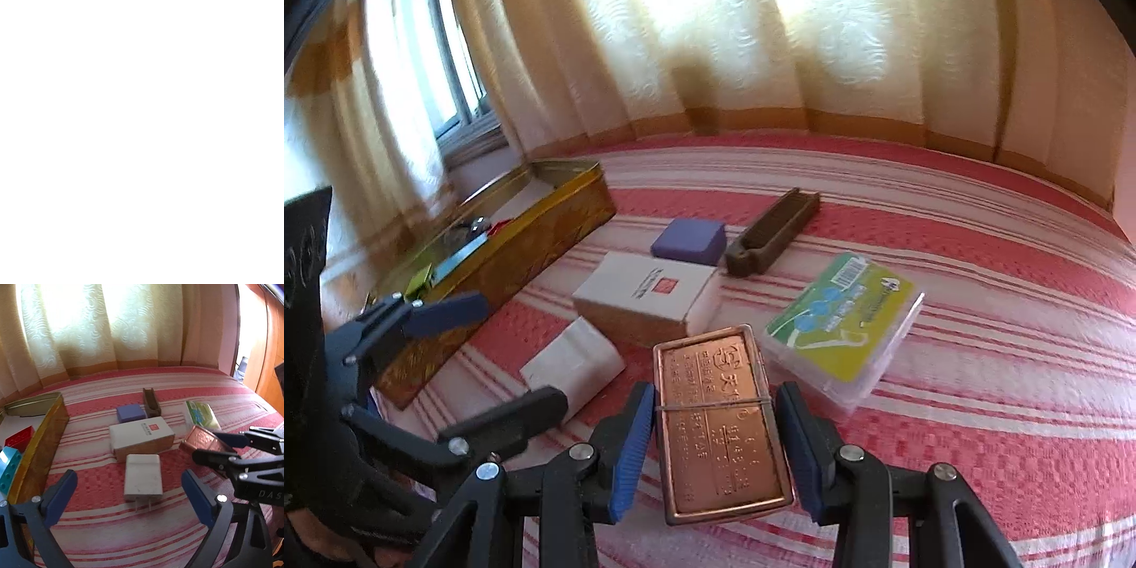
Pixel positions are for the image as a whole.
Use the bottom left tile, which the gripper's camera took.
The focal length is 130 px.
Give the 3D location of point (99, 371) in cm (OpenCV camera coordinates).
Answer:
(-13.6, -18.0, 39.4)

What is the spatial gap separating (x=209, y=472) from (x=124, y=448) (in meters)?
0.115

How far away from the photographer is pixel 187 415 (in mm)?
207

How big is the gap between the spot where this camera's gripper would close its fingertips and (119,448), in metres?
0.029

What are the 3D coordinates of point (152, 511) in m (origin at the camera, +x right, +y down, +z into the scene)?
(0.013, 0.086, 0.115)

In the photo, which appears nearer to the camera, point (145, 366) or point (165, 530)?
point (165, 530)

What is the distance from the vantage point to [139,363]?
0.433m

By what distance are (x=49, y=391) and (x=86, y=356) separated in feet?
0.515

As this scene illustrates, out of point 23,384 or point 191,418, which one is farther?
point 23,384

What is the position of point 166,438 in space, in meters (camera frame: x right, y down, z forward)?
(0.031, 0.016, 0.165)

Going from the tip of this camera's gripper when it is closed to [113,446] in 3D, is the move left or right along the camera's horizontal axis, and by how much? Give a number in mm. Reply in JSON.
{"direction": "left", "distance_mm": 20}

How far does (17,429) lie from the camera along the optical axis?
0.606ft

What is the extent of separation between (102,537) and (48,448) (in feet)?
0.427

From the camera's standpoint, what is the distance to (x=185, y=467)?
15.8cm

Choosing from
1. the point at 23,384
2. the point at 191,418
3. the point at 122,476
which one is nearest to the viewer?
the point at 122,476

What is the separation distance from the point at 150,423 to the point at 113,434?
0.053 meters

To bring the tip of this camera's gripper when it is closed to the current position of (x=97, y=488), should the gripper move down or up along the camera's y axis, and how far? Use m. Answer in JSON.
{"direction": "down", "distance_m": 0.027}

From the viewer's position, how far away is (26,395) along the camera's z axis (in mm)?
313

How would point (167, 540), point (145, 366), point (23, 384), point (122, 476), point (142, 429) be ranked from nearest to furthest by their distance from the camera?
point (167, 540) < point (122, 476) < point (142, 429) < point (23, 384) < point (145, 366)

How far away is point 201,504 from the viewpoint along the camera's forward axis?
71 mm

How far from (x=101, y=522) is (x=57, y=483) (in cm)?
6.4

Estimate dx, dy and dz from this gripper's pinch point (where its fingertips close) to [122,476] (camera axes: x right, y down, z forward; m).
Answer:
(-0.009, 0.016, 0.017)

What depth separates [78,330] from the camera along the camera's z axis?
0.920 ft

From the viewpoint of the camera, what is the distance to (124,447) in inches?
5.86

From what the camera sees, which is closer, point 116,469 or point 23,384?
point 116,469

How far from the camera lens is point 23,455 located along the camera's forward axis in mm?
94

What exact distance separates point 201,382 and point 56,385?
46.1 cm
